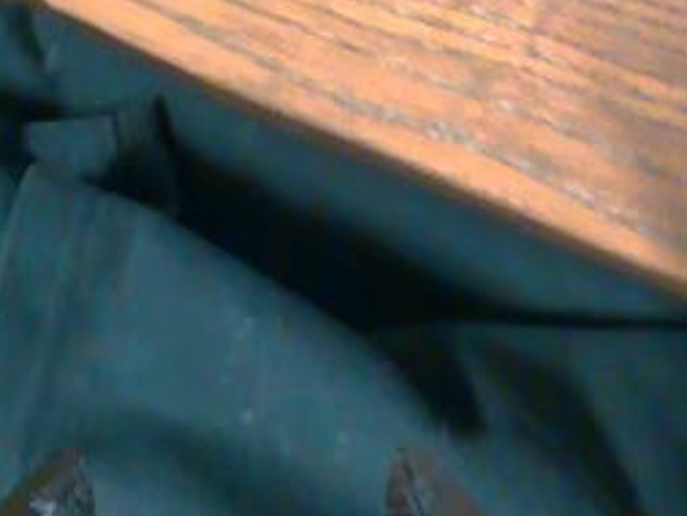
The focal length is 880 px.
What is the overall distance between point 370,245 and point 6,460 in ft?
0.38

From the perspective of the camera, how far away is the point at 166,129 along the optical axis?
268 mm

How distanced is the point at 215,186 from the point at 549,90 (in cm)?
10.1

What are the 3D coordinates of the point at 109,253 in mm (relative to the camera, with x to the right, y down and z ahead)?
(-63, -1, 233)

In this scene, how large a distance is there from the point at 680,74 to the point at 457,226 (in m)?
0.07

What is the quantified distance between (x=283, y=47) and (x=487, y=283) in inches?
3.74

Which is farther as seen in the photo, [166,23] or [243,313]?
[166,23]

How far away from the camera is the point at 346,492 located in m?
0.23

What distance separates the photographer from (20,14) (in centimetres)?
28.0

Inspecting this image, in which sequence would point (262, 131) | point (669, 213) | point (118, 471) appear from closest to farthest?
point (118, 471) < point (669, 213) < point (262, 131)

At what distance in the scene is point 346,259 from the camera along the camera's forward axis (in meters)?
0.26

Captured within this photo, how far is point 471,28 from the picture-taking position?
0.859 ft

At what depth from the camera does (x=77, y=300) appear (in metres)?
0.23

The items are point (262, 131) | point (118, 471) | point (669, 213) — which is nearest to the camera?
point (118, 471)

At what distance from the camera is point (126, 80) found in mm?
273

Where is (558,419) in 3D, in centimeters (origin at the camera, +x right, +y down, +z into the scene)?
(5.4, 4.1, 23.8)

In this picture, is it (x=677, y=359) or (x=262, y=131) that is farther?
(x=262, y=131)

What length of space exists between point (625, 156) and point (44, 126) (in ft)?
0.55

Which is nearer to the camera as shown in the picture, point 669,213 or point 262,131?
point 669,213

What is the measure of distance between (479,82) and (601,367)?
8.6cm

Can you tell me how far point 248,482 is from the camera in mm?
225

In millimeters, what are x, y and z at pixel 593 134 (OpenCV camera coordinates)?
(68, -35, 252)

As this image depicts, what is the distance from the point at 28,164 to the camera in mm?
253
